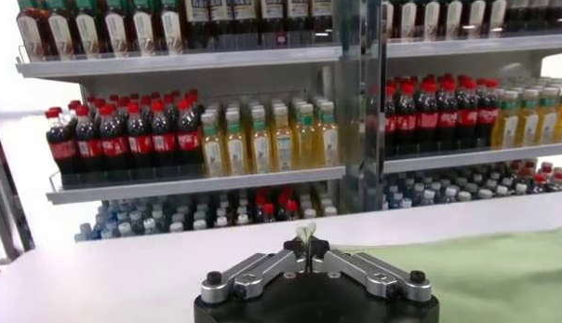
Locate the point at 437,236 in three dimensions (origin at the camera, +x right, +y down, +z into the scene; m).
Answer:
(0.216, 0.104, 0.414)

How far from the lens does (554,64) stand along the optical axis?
1350mm

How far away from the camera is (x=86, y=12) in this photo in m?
0.833

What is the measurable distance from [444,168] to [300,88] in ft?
2.225

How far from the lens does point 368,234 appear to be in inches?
16.98

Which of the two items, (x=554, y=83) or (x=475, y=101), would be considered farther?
(x=554, y=83)

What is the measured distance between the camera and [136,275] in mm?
373

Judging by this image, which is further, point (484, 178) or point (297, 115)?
point (484, 178)

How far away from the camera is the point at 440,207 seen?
1.628ft

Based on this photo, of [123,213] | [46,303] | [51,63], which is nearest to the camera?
[46,303]

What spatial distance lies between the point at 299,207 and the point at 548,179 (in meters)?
0.922

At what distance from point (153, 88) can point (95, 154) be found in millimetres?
410

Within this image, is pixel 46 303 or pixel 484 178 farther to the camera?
pixel 484 178

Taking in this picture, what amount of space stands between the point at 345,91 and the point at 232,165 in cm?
40.7

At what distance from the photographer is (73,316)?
0.315 m

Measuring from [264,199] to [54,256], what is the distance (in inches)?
26.18

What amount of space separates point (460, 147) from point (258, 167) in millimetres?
678

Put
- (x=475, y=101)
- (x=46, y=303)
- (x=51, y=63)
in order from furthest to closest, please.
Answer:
1. (x=475, y=101)
2. (x=51, y=63)
3. (x=46, y=303)

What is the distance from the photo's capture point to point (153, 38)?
86.3cm

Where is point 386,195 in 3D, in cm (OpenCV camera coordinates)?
(39.7, 12.6, 114.1)

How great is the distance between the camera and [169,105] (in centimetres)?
93.5

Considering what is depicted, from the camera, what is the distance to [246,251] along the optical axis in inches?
16.10

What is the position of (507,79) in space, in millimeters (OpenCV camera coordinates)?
(945, -340, 1261)
